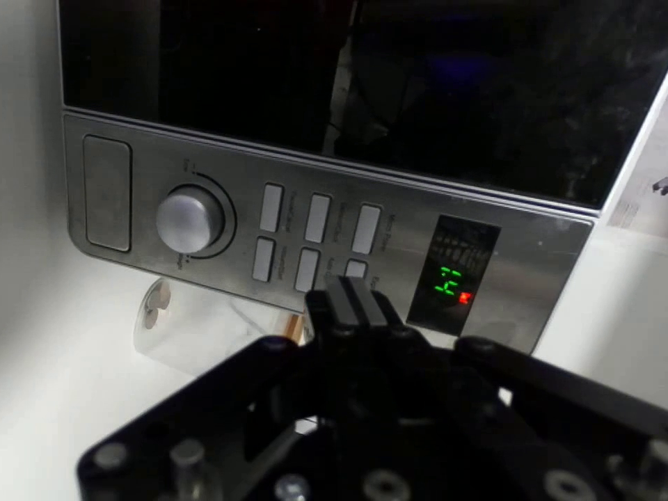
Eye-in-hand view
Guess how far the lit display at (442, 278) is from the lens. 217 millimeters
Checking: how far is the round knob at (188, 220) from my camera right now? 238 millimeters
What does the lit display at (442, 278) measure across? 24 millimeters
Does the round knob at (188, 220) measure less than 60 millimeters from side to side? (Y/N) Y
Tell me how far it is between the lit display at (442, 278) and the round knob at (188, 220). 116 millimeters
